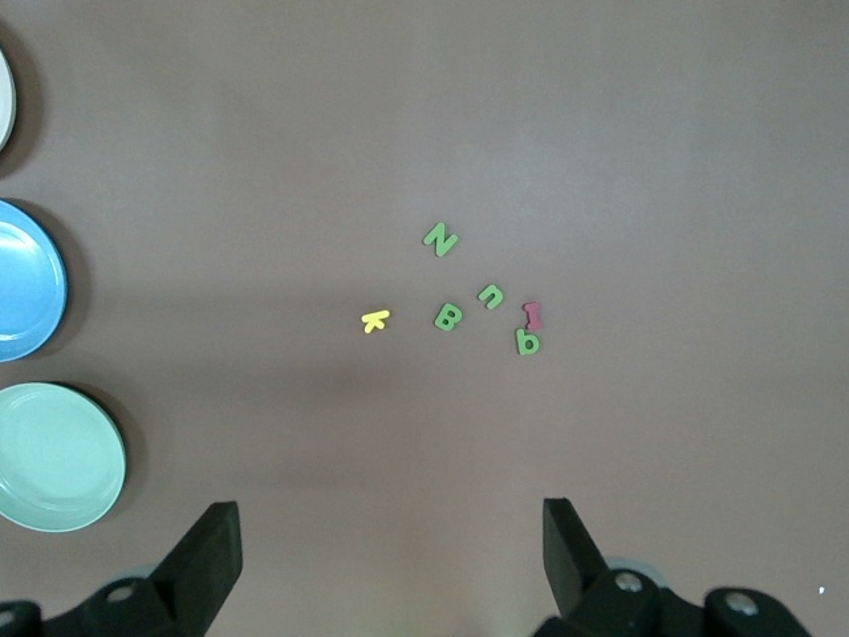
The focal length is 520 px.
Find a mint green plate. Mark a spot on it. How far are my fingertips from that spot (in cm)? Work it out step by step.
Where the fingertips would meet: pixel (393, 507), depth ≈ 16.4 cm
Mint green plate: pixel (63, 461), depth ≈ 65.5 cm
Ahead = object depth − fingertip depth = 65.5 − 16.4 = 49.1 cm
Right of the fingertips ≈ -45.9 cm
Down from the fingertips ≈ 12.1 cm
Total distance = √(ahead² + right² + down²) = √(49.1² + (-45.9)² + 12.1²) = 68.3 cm
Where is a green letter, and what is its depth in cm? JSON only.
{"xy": [449, 315], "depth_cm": 61.8}
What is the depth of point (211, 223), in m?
0.608
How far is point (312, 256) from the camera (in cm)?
61.2
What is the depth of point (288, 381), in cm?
63.8
